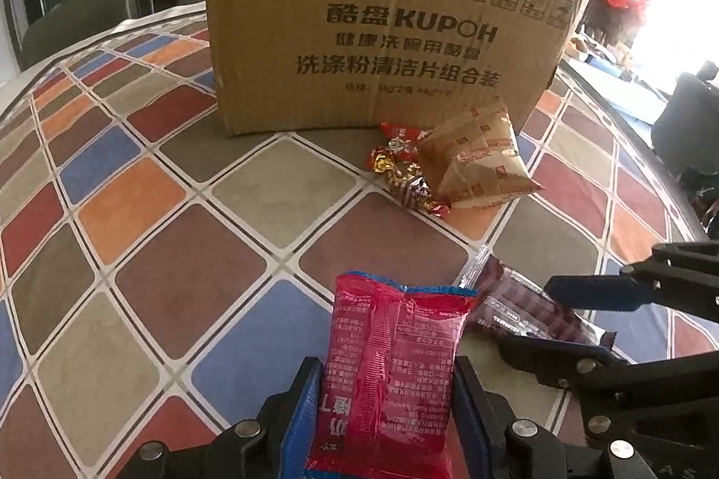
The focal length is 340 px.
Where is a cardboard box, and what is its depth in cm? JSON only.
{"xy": [338, 20], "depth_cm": 14.3}
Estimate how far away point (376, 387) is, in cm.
10.6
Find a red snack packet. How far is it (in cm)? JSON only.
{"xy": [384, 398], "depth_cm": 10.5}
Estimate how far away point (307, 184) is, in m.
0.189
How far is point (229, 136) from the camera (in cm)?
20.3
